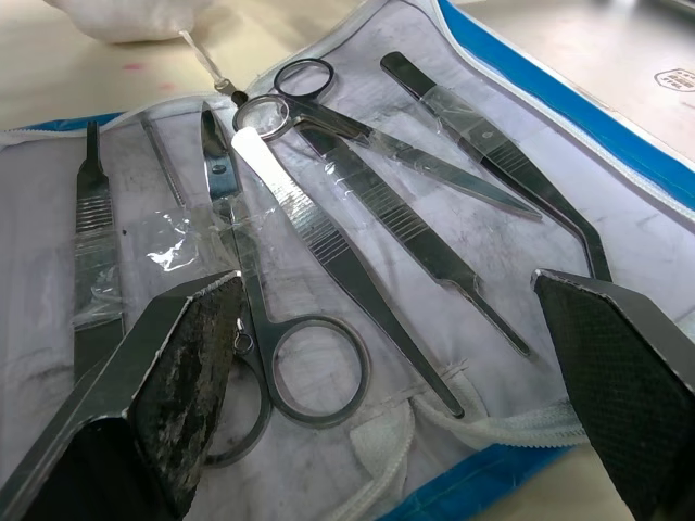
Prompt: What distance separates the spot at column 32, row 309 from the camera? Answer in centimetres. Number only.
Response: 10.1

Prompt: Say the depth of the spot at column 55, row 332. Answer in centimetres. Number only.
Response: 9.7

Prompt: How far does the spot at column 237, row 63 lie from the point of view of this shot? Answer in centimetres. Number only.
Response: 18.4

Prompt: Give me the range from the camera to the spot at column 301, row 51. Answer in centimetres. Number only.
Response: 17.5

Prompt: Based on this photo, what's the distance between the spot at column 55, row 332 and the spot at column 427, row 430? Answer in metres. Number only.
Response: 0.085

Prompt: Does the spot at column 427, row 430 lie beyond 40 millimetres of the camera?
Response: Yes.

